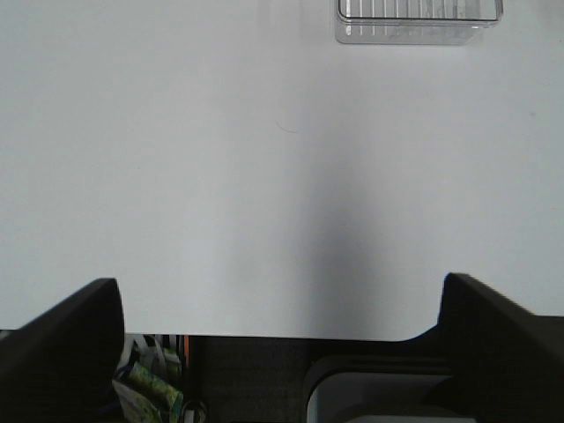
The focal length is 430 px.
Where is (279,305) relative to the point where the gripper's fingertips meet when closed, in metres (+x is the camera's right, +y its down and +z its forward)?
(0.000, 0.061, 0.238)

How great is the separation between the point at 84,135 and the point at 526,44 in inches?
15.85

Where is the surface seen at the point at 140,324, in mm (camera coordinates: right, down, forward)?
(-113, 107, 355)

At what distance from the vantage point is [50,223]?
36.6 cm

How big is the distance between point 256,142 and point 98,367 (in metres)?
0.289

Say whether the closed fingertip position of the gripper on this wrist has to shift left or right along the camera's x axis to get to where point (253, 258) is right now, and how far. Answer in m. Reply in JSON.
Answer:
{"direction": "left", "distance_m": 0.023}

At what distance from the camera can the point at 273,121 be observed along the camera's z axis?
0.384 metres

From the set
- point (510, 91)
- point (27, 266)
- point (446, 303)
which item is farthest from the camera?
point (510, 91)

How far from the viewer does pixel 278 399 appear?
1.030 meters

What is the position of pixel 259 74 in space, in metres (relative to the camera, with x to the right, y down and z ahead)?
(-0.019, -0.106, 0.390)

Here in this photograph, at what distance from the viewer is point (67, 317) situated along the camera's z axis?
0.306 ft

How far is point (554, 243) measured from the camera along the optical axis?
371 millimetres

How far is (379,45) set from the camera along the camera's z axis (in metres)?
0.397

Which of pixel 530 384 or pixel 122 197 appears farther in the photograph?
pixel 122 197

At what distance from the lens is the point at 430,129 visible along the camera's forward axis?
385 millimetres

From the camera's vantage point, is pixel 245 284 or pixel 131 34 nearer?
pixel 245 284

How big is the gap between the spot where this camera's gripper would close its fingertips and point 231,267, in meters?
0.248

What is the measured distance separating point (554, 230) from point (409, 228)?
4.86 inches

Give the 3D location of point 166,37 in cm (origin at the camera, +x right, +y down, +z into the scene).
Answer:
(-10.2, -13.9, 39.3)

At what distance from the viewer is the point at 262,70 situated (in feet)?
1.282

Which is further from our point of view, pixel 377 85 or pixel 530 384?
pixel 377 85

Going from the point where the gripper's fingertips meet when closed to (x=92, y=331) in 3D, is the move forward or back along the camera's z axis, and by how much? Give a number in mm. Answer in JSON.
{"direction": "back", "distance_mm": 19}

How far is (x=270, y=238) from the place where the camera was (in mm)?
367

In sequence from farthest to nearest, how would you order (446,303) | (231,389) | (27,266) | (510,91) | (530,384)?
(231,389)
(510,91)
(27,266)
(446,303)
(530,384)

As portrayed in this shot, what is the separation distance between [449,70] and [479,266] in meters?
0.174

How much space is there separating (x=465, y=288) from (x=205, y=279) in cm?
28.0

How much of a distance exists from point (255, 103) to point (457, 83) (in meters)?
0.182
